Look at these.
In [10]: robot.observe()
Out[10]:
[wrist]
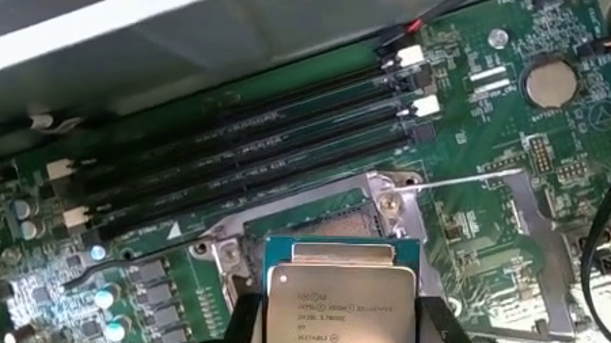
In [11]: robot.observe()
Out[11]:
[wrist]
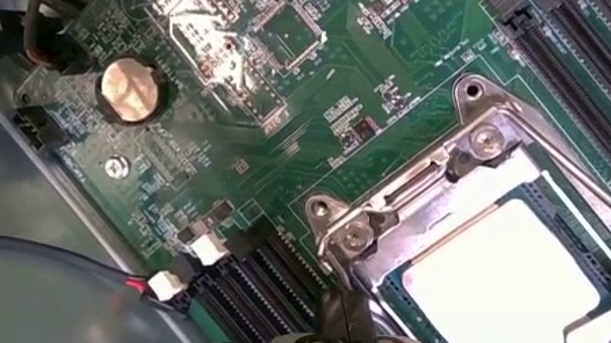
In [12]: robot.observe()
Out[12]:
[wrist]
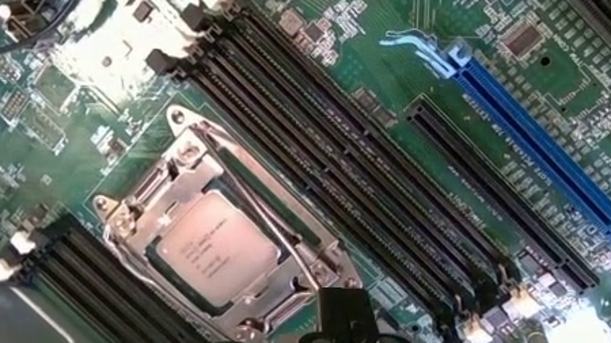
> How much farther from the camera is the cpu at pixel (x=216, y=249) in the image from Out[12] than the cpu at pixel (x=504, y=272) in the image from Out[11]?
6.6 centimetres
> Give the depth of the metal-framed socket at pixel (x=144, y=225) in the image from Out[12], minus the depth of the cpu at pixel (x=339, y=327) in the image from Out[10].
8.0 centimetres
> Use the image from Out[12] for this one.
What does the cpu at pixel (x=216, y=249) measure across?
4.1 centimetres
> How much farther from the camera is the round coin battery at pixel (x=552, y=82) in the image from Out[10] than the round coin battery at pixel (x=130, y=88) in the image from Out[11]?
5.1 centimetres
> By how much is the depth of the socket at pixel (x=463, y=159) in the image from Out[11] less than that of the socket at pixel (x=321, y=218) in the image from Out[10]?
8.0 centimetres
